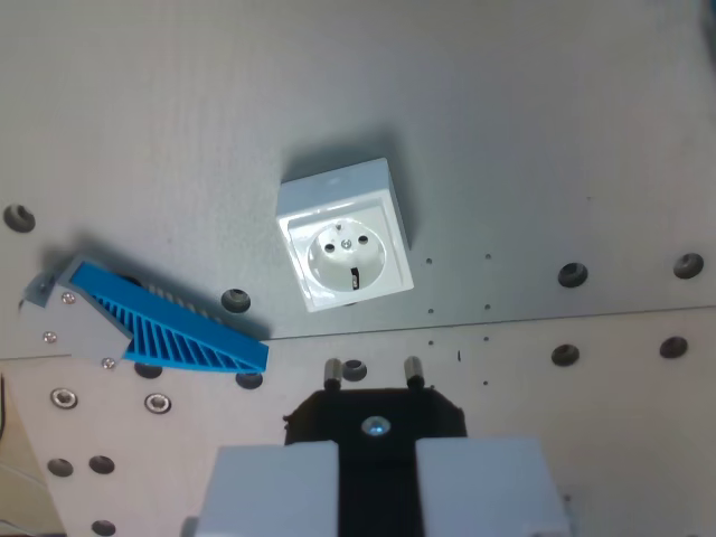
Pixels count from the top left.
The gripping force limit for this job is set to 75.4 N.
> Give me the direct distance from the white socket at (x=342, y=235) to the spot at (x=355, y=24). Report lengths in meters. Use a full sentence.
The distance from the white socket at (x=342, y=235) to the spot at (x=355, y=24) is 0.109 metres.
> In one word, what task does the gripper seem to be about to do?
Grasping
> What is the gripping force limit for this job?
75.4 N
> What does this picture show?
A view from above a gripper shows a white power socket and a blue ribbed part on a metal surface with holes.
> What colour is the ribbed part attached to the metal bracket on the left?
The ribbed part is blue.
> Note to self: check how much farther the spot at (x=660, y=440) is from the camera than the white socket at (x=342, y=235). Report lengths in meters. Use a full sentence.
The additional distance from the camera to the spot at (x=660, y=440), beyond the white socket at (x=342, y=235), is 0.125 metres.
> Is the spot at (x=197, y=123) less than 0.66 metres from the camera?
Yes
